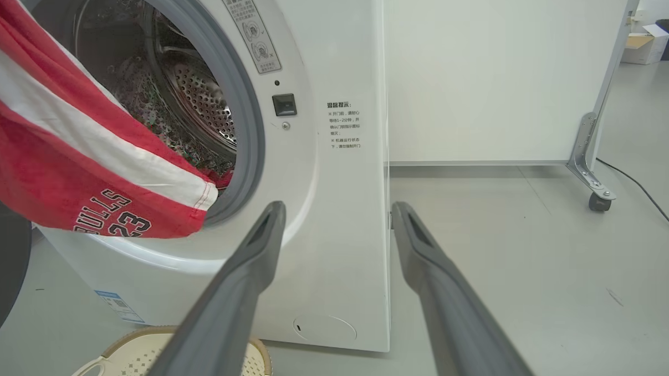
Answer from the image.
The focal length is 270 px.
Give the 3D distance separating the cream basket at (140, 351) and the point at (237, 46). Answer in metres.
0.471 m.
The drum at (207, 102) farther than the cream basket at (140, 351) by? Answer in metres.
0.241 m.
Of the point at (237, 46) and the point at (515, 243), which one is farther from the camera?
The point at (515, 243).
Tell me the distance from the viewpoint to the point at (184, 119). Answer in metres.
0.632 m.
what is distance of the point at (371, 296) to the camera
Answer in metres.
0.366 m.
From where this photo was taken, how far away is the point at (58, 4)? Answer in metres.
0.275 m.
